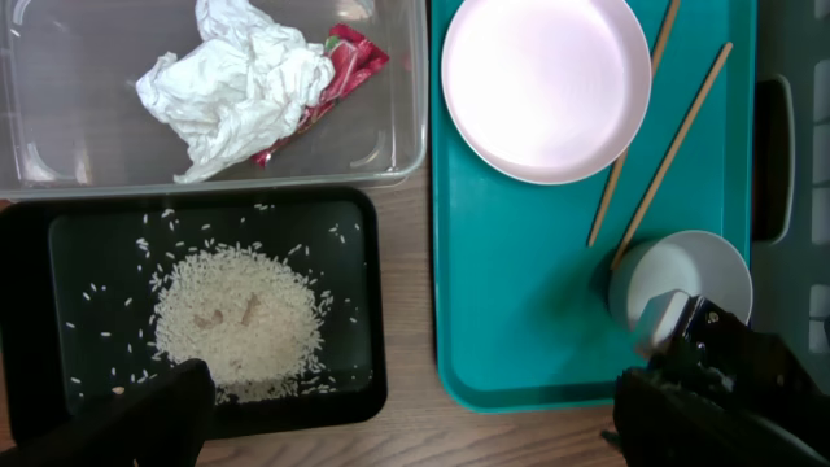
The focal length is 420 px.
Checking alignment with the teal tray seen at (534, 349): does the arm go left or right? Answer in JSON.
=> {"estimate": "right"}
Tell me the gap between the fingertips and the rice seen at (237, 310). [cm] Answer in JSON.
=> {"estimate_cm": 29.7}
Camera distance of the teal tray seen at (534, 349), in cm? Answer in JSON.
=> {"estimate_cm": 38.8}
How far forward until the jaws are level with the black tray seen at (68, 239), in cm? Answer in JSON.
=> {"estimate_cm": 22.4}
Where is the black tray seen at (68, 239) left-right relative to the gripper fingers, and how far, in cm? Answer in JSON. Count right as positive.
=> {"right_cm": -27.6}
